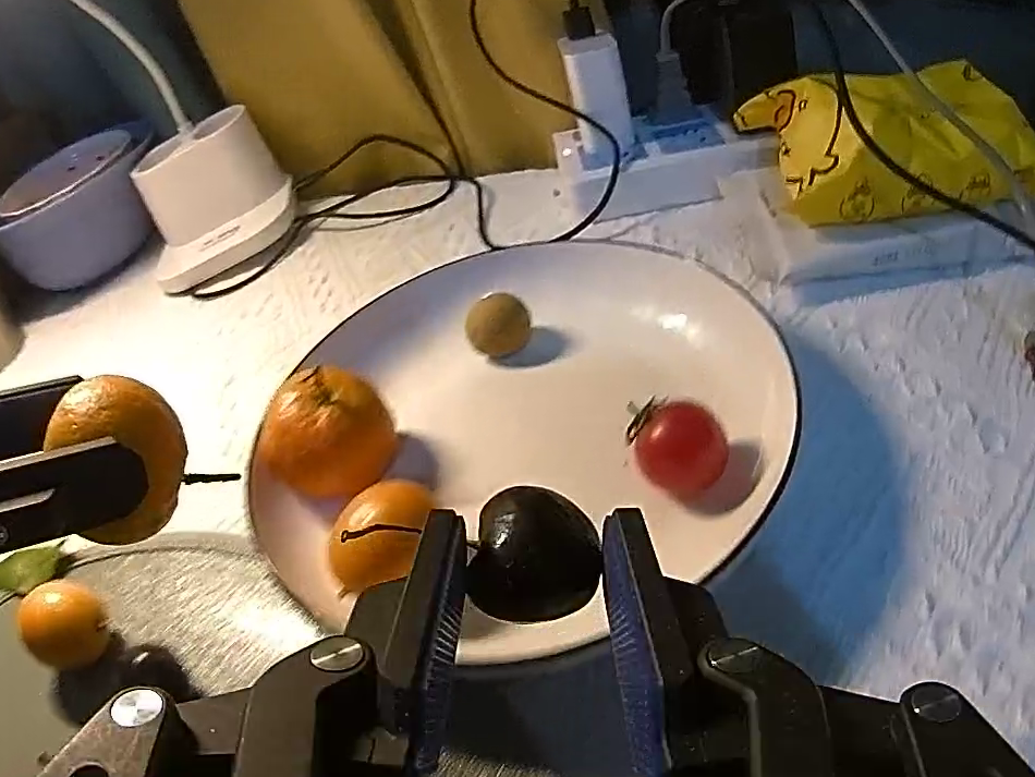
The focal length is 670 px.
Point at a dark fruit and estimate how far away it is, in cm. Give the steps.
Location: (534, 555)
Edge pixels: (522, 625), (553, 491)
Size in pixels = √((553 − 522)² + (625 − 491)²) = 138 px
Actual size ≈ 2.7 cm
Depth = focal length × actual size / size in pixels = 670 × 2.7 / 138 = 13.1 cm
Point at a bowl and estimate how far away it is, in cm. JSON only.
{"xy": [67, 218], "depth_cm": 35.8}
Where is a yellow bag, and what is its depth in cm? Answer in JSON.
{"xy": [899, 152], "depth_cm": 22.5}
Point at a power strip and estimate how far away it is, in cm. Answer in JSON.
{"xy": [648, 152], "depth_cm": 33.0}
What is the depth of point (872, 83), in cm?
25.9
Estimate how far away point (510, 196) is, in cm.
38.3
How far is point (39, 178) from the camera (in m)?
0.412
